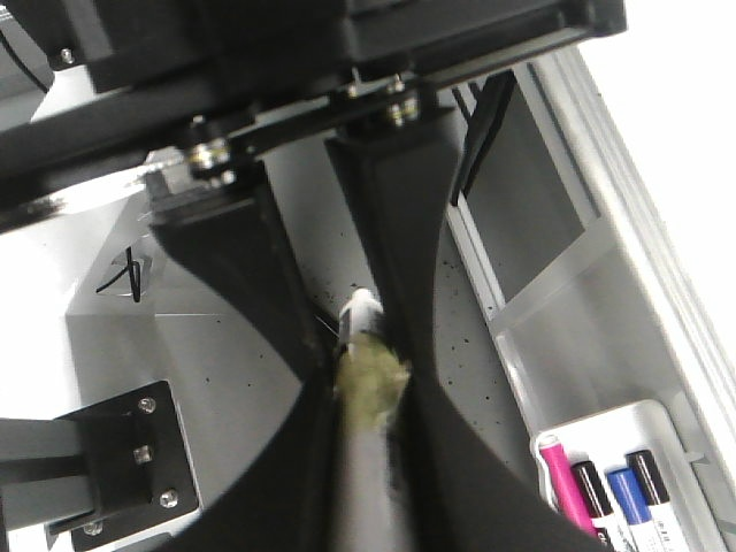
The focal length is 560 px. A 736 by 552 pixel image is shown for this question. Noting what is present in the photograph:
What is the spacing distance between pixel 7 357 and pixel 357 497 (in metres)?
0.422

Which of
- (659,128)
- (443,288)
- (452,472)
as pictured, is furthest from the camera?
(443,288)

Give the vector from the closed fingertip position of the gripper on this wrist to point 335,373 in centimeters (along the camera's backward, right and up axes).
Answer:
(-0.6, -0.9, 0.8)

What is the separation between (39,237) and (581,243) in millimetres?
392

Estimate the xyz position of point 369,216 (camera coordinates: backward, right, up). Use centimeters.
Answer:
(-11.6, -0.1, 1.0)

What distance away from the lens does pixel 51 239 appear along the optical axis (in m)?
0.425

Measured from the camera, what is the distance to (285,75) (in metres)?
0.091

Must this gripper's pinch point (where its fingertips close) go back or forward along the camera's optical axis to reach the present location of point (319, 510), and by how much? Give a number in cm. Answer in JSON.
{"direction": "back", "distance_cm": 4.4}

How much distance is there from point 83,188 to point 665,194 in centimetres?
21.7

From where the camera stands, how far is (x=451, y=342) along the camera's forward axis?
1094mm

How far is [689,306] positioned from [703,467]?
0.166 meters

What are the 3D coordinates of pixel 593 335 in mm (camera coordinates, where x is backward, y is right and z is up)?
(-413, 161, -52)

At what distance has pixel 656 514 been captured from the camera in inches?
13.65

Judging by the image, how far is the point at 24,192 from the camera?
106 mm

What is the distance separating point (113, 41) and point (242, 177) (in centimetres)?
2.9

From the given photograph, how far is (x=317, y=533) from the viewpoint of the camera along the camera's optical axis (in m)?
0.070

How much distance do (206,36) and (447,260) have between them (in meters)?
1.067

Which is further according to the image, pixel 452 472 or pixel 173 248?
pixel 173 248

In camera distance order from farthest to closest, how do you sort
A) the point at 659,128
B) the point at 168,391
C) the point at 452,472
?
the point at 168,391 > the point at 659,128 > the point at 452,472

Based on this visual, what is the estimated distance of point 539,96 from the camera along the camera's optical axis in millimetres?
281

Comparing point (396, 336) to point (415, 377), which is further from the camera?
point (396, 336)

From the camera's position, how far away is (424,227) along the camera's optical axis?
0.392ft

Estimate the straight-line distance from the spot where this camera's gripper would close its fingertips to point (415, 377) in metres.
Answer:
0.014

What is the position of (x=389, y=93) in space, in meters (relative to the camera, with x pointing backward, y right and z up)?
(-0.103, 0.003, 0.031)

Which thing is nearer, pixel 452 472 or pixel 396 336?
pixel 452 472

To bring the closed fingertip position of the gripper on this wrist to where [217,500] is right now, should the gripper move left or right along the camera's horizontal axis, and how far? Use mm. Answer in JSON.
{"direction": "left", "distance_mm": 20}

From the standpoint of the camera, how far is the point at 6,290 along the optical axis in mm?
427
